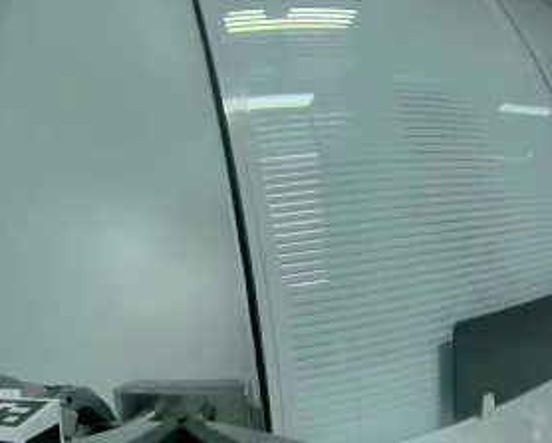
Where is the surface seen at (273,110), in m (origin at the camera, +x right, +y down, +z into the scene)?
(0.000, -0.259, 0.708)

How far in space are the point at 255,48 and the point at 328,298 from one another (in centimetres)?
62.9

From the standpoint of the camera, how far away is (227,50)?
0.72m

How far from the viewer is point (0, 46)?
61.6 centimetres

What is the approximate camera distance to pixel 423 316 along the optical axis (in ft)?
2.23

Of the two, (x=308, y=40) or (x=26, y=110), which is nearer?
(x=26, y=110)

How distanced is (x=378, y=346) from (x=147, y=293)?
51.3 cm

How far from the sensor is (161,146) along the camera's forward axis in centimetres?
64.0

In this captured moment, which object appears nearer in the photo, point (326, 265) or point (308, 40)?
point (326, 265)

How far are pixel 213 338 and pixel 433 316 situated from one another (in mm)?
513

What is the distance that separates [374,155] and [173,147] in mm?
465

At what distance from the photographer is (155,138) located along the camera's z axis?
642mm

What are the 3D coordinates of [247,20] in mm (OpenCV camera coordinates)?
(-50, -543, 765)

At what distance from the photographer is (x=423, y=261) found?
2.324 feet

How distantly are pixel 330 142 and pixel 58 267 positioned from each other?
0.68 metres

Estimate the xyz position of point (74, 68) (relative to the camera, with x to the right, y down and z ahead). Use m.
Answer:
(-0.495, -0.429, 0.644)

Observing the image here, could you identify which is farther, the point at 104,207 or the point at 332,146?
the point at 332,146

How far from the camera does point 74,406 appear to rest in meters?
0.21

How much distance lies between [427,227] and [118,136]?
29.72 inches

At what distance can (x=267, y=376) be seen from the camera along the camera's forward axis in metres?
0.56

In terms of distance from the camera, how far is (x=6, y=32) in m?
0.63
